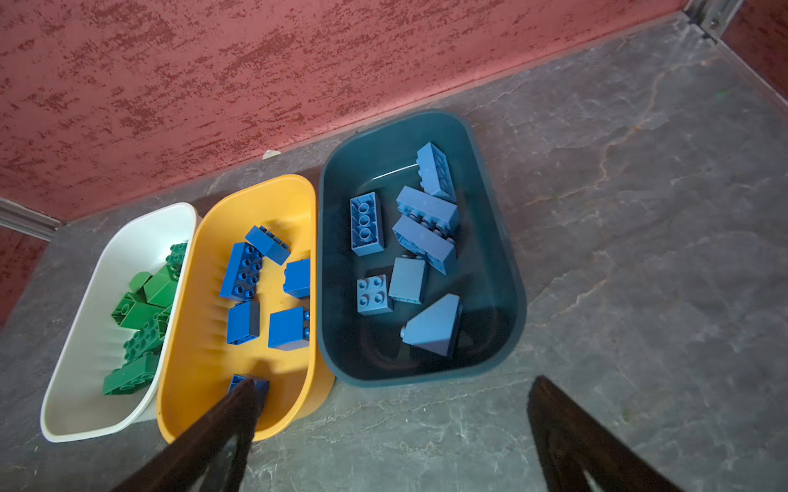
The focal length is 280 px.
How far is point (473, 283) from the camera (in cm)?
26.7
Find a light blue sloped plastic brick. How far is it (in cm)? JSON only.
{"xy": [431, 159], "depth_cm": 30.1}
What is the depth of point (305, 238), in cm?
35.7
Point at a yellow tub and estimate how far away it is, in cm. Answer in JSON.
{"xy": [277, 203], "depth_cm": 35.4}
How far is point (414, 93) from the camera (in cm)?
41.6
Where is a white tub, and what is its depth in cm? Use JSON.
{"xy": [80, 414], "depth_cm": 30.2}
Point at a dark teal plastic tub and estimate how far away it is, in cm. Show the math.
Location: (367, 356)
Edge pixels: (317, 260), (507, 235)
Span in pixels = sqrt((507 - 317)**2 + (260 - 235)**2) = 192 px
Real span ~ 16.5 cm
Distance from the camera = focal length * real span / span in pixels = 280 * 16.5 / 192 = 24.1 cm
